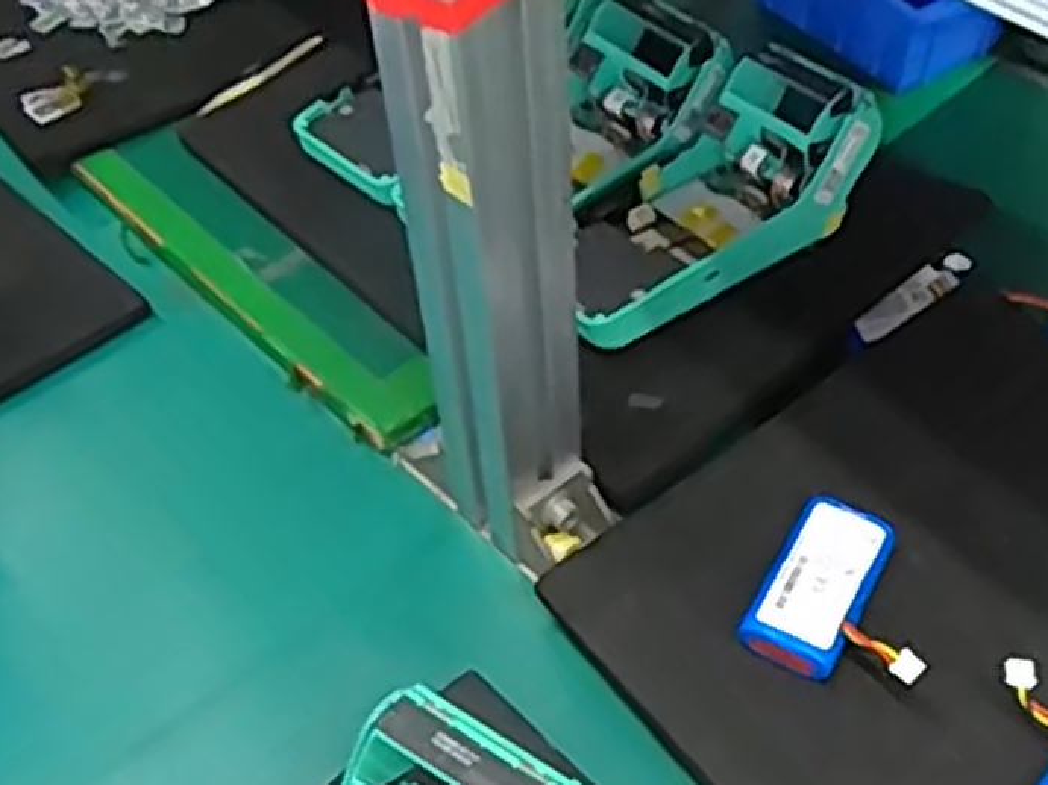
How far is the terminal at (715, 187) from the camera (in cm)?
56.1
